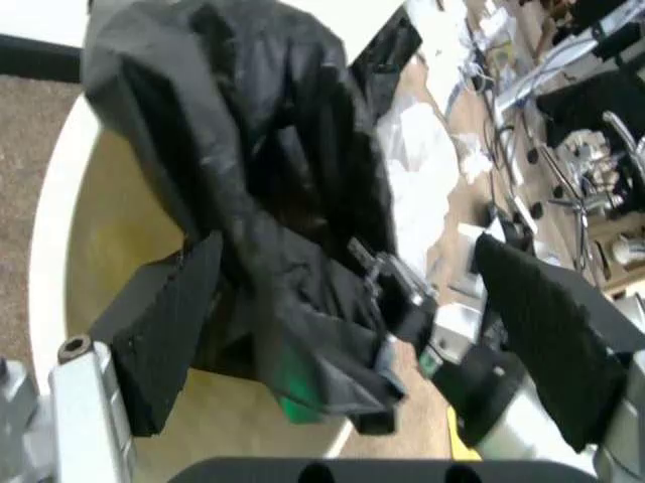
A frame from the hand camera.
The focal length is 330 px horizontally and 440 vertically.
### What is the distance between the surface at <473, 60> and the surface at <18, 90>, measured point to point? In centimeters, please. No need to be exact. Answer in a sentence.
As the crow flies, the surface at <473, 60> to the surface at <18, 90> is 159 cm.

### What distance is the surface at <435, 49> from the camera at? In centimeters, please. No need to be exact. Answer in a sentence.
The distance from the camera to the surface at <435, 49> is 126 cm.

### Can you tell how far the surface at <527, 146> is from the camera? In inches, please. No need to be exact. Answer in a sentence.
From the viewpoint of this photo, the surface at <527, 146> is 66 in away.

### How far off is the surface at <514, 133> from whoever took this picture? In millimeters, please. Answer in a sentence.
From the lens, the surface at <514, 133> is about 1579 mm away.

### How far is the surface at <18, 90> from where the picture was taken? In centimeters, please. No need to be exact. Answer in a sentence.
The surface at <18, 90> sits 42 cm from the camera.

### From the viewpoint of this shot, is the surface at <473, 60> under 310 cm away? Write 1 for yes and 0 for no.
1

